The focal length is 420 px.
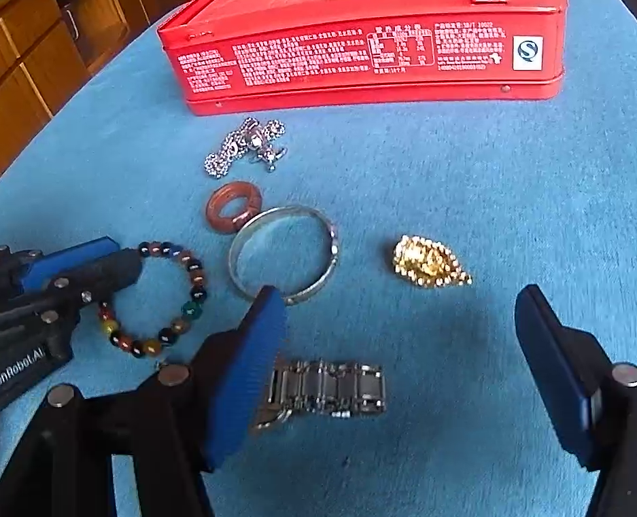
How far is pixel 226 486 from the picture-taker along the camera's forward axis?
0.420 ft

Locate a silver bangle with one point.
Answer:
[284, 255]

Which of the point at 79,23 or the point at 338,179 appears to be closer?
the point at 338,179

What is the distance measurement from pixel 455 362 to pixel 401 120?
0.136 meters

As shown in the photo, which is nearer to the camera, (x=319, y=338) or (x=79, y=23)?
(x=319, y=338)

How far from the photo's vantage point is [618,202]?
0.143 meters

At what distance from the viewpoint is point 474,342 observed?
133mm

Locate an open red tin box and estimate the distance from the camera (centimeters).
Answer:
(372, 51), 20.0 centimeters

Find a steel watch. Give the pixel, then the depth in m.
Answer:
(328, 390), 0.131 m

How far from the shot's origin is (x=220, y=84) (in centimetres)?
24.7

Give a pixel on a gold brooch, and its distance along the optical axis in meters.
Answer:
[430,263], 0.152 meters

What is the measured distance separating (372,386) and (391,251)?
0.192 ft

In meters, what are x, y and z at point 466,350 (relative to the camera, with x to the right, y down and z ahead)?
(0.048, 0.032, 0.132)

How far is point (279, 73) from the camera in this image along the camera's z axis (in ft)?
0.750

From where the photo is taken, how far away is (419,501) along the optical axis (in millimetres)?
109

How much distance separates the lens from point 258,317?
0.102m

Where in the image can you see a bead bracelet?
[175, 289]

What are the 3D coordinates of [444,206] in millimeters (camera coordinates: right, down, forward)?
(53, -21, 170)

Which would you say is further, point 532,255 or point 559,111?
point 559,111

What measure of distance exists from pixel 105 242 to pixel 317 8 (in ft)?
0.536

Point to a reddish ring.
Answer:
(233, 207)

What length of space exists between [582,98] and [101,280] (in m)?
0.263

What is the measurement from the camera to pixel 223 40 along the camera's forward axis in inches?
8.61
